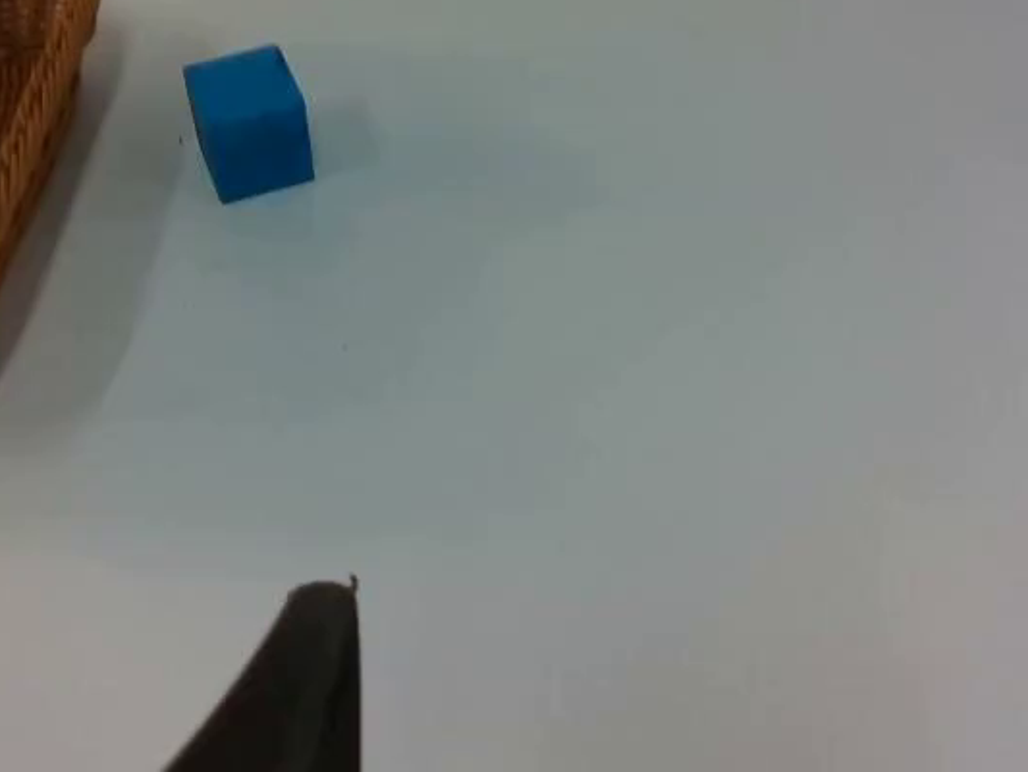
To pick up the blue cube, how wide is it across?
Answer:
5.0 cm
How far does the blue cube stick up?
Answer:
5.0 cm
